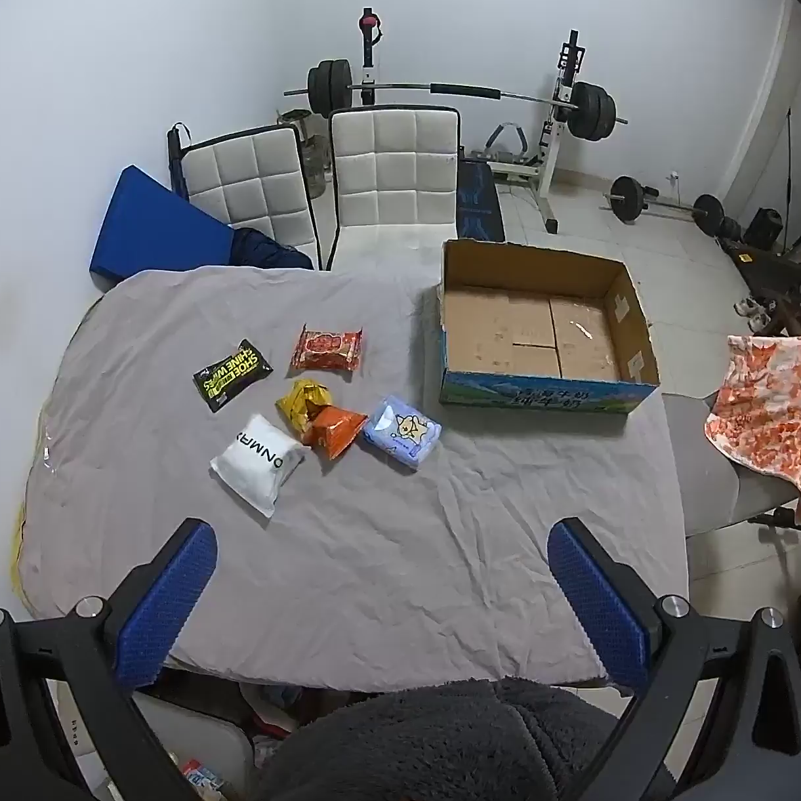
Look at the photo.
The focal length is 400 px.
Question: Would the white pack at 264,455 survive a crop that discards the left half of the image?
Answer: No

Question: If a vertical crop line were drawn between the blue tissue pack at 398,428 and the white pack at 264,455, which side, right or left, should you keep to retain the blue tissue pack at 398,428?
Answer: Right

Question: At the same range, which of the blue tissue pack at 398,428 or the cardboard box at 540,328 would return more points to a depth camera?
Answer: The cardboard box

